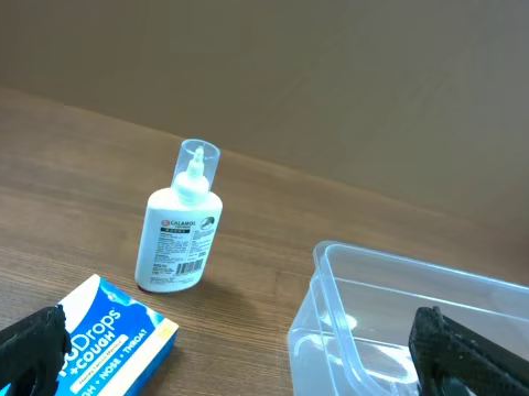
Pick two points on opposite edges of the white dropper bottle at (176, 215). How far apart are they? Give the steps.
Actual size ≈ 6.0 cm
Edges: (146, 208), (217, 226)
Size in the image = √((217 - 146)² + (226 - 208)²) = 73 px
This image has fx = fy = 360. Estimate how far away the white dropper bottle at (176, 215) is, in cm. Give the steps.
Distance = focal length · actual size / size in the image = 360 · 6.0 / 73 = 29.6 cm
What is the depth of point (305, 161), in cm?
62.8
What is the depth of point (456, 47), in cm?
52.4
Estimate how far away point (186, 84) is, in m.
0.566
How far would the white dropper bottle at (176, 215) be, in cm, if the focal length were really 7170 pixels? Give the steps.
Distance = focal length · actual size / size in the image = 7170 · 6.0 / 73 = 589.3 cm
